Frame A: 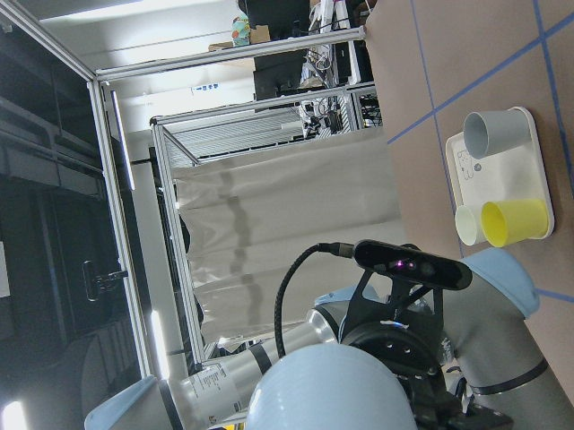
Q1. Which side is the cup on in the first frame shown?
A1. Right

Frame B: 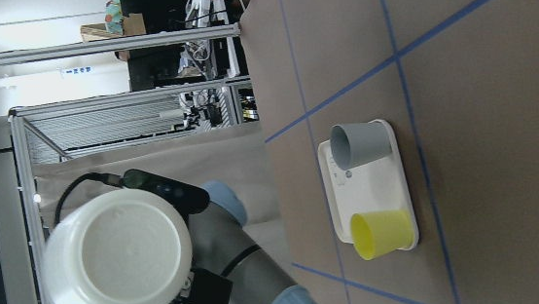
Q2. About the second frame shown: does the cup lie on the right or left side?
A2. Right

